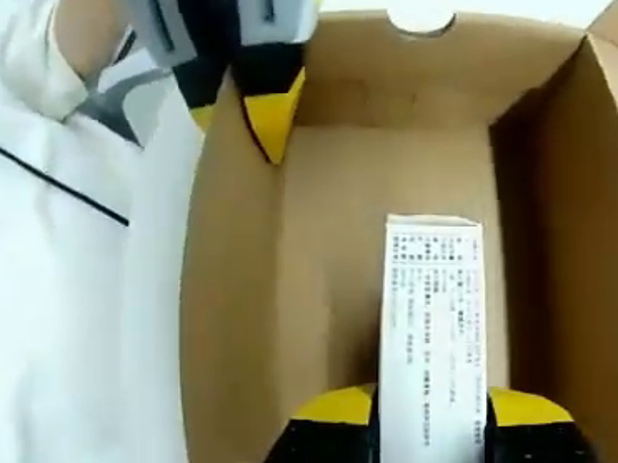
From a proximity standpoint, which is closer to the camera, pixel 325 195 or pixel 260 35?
pixel 260 35

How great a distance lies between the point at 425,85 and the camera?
160mm

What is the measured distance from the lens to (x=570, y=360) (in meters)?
0.118

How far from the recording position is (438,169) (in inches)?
7.51

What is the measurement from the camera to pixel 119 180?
0.276 metres

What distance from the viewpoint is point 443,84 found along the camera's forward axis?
0.510ft

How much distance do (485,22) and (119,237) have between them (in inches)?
10.87

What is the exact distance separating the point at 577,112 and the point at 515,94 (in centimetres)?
4.0

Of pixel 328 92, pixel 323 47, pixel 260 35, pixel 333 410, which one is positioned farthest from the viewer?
pixel 328 92

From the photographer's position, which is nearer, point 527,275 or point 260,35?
point 260,35

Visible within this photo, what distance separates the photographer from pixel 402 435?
7.7cm

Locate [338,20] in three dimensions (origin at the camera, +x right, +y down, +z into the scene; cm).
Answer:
(0.7, -8.7, 12.8)

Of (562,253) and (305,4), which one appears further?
(562,253)

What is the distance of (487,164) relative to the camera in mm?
184

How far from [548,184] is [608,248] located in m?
0.061

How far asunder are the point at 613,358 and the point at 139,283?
266 mm

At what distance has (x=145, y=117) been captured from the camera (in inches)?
17.34

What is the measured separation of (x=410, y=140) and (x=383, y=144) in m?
0.016

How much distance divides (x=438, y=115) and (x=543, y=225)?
8.6 cm

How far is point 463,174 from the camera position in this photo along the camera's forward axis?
18.6 cm

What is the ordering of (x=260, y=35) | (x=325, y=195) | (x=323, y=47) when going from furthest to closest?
(x=325, y=195), (x=323, y=47), (x=260, y=35)

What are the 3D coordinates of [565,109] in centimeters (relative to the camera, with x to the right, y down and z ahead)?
(11.8, -6.1, 12.7)

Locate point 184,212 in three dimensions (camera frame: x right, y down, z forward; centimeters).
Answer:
(-8.6, -1.2, 22.6)
